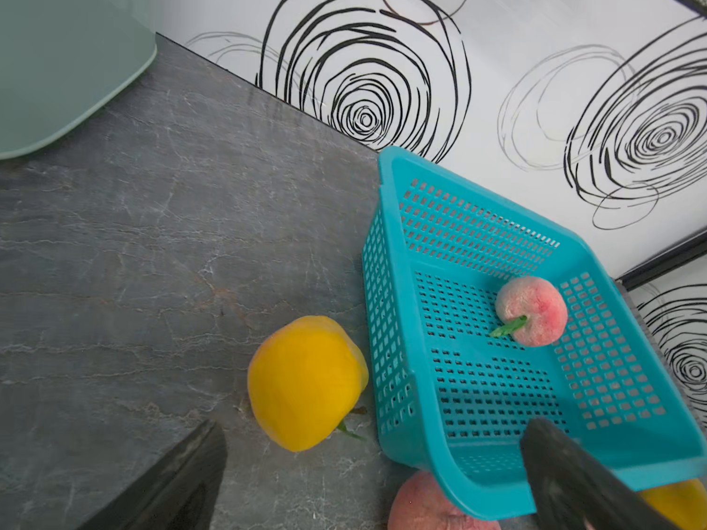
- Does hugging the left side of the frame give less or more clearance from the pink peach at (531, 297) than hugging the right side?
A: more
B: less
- A
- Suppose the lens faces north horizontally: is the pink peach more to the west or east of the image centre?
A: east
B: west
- A
